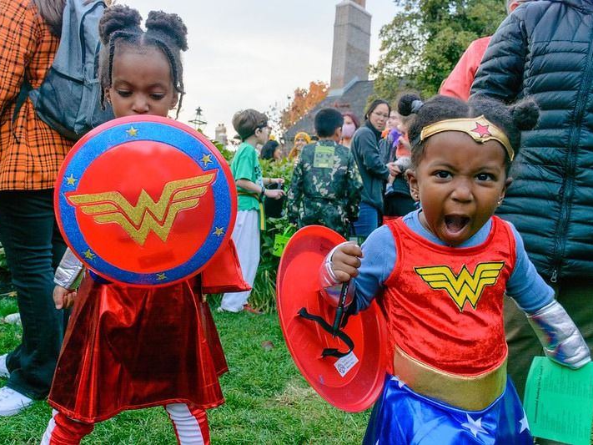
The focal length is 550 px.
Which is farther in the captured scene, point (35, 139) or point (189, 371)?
point (35, 139)

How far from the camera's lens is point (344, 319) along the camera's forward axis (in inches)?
71.9

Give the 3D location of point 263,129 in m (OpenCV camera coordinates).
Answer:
(-0.36, -0.99, 5.83)

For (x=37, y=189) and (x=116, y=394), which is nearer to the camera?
(x=116, y=394)

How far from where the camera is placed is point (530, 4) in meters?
2.32

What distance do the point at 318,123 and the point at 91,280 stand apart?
330 cm

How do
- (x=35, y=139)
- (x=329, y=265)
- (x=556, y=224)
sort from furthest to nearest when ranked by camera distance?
(x=35, y=139), (x=556, y=224), (x=329, y=265)

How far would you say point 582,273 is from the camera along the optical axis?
2210 millimetres

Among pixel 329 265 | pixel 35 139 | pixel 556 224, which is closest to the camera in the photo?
pixel 329 265

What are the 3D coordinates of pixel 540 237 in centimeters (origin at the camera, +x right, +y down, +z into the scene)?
(99, 6, 223)

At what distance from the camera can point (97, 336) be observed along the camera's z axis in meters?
1.80

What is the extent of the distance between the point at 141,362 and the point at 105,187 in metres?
0.63

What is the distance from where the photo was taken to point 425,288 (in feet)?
5.60

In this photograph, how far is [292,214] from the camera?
509 centimetres

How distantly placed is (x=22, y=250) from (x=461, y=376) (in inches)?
84.3

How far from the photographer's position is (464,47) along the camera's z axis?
21.5 m

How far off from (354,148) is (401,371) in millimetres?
3922

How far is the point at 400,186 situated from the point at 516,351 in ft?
10.5

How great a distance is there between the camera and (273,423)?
294cm

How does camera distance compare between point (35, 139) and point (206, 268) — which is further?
point (35, 139)

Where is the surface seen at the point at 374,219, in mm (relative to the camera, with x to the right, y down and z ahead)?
(776, -25, 5418)

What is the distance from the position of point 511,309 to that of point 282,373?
6.06 ft

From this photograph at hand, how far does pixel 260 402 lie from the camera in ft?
10.6
